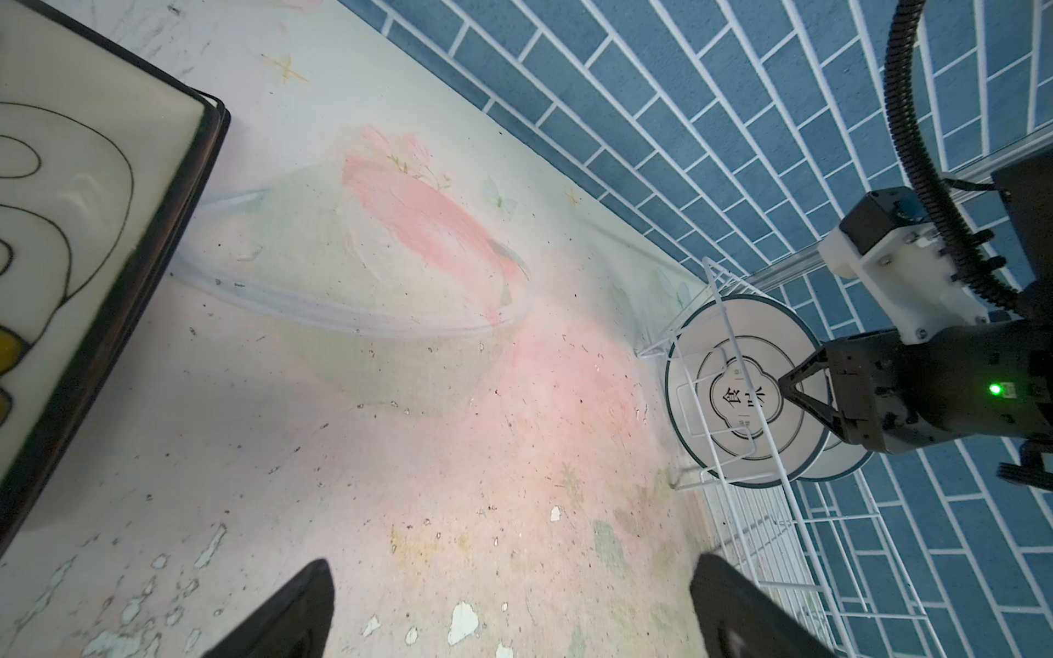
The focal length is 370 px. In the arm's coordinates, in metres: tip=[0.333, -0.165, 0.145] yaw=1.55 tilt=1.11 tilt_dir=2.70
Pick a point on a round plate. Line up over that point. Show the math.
Round plate: pixel (776, 341)
Going straight down, the gripper lands at: (335, 576)
Gap right in the picture ≈ 0.309 m
Gap up in the picture ≈ 0.175 m
Picture right, in the arm's axes = (cos(yaw), sin(yaw)) = (cos(1.55), sin(1.55)) = (0.021, 1.000)
Picture up, in the arm's axes = (-sin(yaw), cos(yaw)) = (-1.000, 0.021)
Move = gap right × picture right + gap up × picture up = 0.309 × (0.021, 1.000) + 0.175 × (-1.000, 0.021) = (-0.169, 0.313) m
New position = tip + move = (0.333, -0.165) + (-0.169, 0.313) = (0.164, 0.148) m
Distance to move = √((-0.169)² + 0.313²) = 0.356 m
Lined up to begin with (within 0.02 m)? 0.356 ≥ 0.02, so no
